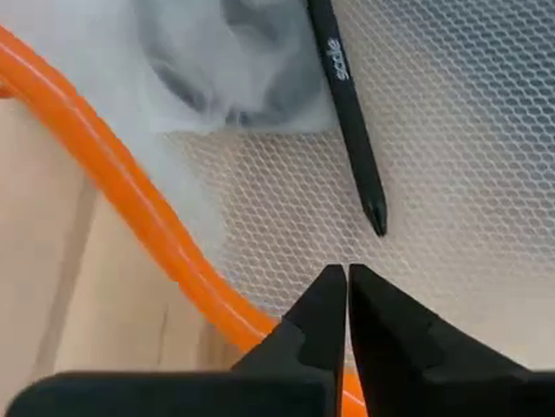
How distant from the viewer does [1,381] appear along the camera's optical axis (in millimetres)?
150

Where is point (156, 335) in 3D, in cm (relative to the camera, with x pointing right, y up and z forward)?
(-4.5, -4.7, 15.8)

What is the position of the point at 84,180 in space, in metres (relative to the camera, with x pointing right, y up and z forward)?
(-0.075, 0.011, 0.167)

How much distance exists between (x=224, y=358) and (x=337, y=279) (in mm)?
84

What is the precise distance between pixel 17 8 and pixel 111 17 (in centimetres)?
3.6

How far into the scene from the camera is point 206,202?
0.545 ft

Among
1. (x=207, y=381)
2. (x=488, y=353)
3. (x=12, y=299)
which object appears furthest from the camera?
(x=12, y=299)

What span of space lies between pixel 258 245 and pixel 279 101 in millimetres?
59

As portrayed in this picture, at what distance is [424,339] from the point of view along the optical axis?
0.064 metres

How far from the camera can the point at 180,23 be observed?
172 millimetres

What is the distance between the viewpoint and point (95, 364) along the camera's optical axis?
6.06 inches

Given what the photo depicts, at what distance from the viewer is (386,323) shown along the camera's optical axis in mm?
71

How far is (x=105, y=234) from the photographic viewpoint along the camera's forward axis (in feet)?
0.536

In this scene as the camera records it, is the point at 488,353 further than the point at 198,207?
No

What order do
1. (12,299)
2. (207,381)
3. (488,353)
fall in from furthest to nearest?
(12,299), (488,353), (207,381)

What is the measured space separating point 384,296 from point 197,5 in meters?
0.146

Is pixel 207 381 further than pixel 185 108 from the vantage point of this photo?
No

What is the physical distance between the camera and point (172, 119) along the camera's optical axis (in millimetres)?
172

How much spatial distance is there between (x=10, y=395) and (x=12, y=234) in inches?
2.22

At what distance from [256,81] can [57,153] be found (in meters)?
0.083

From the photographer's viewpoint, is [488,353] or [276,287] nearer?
[488,353]

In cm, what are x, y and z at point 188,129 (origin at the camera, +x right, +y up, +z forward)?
(-3.6, 3.2, 17.2)

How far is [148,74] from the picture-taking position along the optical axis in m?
0.173
